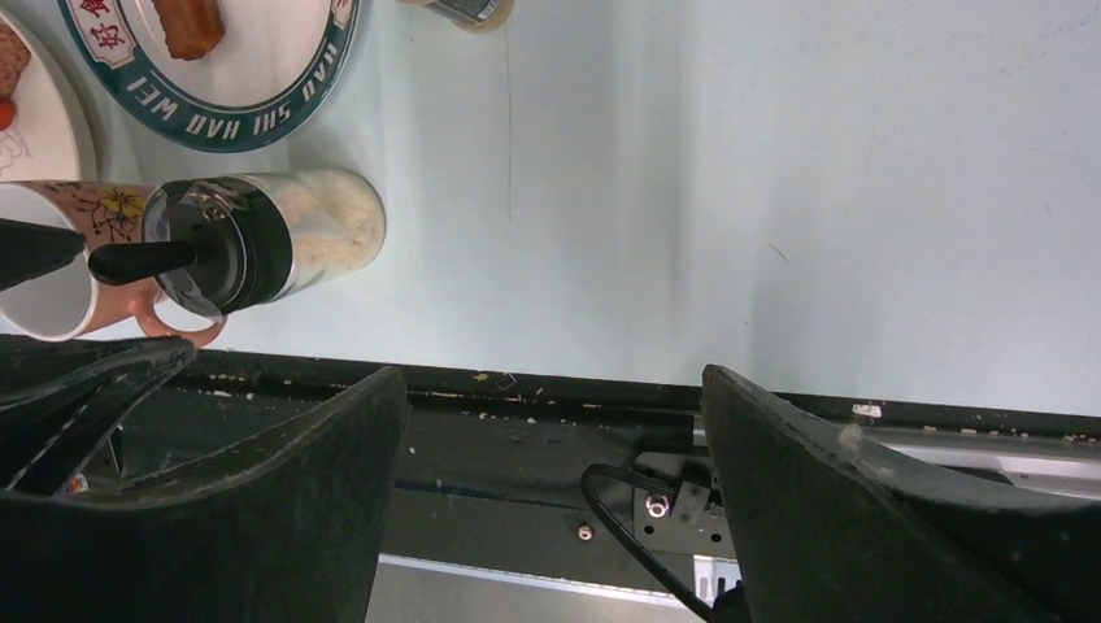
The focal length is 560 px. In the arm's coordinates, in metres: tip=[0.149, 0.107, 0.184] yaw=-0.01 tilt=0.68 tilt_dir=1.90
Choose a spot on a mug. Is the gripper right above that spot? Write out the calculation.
Mug: at (59, 305)
Going straight down, the gripper lands at: (637, 268)
Gap right in the picture ≈ -0.301 m
Gap up in the picture ≈ -0.016 m
Picture right, in the arm's axes = (cos(yaw), sin(yaw)) = (cos(-0.01), sin(-0.01)) = (1.000, -0.010)
Picture up, in the arm's axes = (-sin(yaw), cos(yaw)) = (0.010, 1.000)
Move = gap right · picture right + gap up · picture up = -0.301 · (1.000, -0.010) + (-0.016) · (0.010, 1.000) = (-0.301, -0.013) m
Target = tip + move = (0.149, 0.107) + (-0.301, -0.013) = (-0.152, 0.094) m
Length of the move = √((-0.301)² + (-0.013)²) = 0.301 m
Lined up (within 0.02 m)? 0.301 ≥ 0.02, so no
